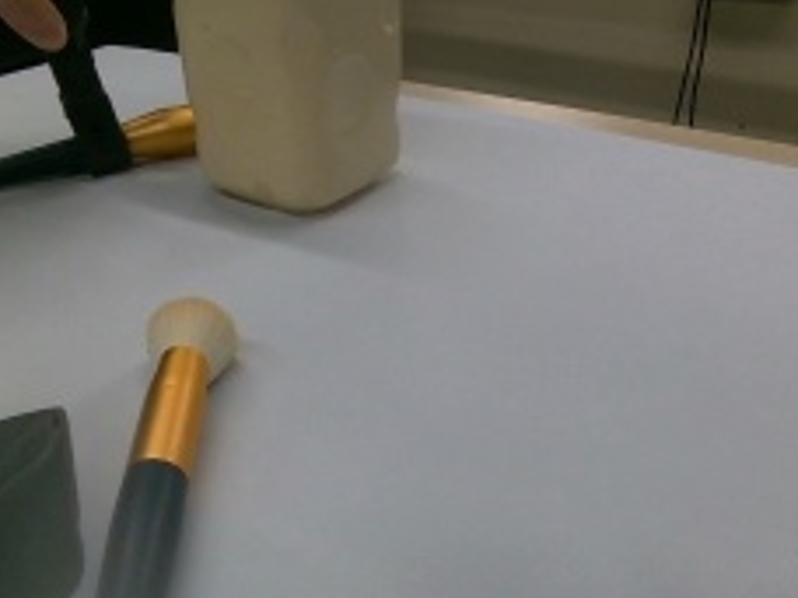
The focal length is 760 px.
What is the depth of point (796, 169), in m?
0.383
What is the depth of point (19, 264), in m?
0.324
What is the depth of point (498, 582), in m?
0.183
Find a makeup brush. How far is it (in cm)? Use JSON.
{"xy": [190, 326], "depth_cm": 23.7}
